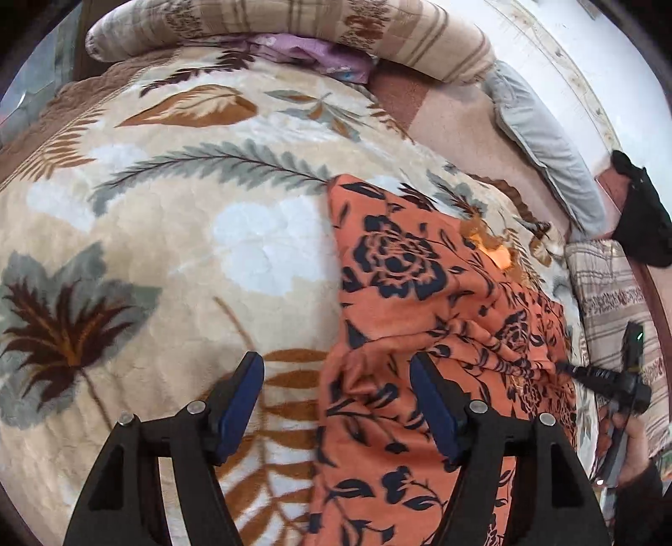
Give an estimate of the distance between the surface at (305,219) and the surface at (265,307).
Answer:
Roughly 2.9 inches.
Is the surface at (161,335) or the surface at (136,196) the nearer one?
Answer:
The surface at (161,335) is nearer.
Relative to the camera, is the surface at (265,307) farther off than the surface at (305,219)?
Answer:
Nope
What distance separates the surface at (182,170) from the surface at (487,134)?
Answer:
It's about 22.1 inches.
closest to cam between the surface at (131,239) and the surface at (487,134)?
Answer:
It's the surface at (131,239).
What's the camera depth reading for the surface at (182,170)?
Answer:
Roughly 5.6 inches from the viewpoint.
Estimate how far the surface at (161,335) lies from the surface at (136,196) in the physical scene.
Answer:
3.7 inches or so.
